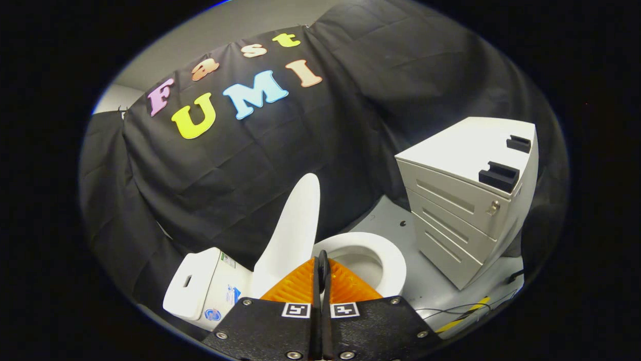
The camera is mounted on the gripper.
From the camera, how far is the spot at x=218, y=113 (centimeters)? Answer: 83.8 cm
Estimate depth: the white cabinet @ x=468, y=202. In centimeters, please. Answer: 24.2 cm
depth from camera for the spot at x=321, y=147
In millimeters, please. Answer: 1077 mm
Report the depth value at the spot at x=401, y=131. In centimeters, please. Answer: 92.8 cm
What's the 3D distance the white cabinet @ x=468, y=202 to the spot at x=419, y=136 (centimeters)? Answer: 73.6 cm
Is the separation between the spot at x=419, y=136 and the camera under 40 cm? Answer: no
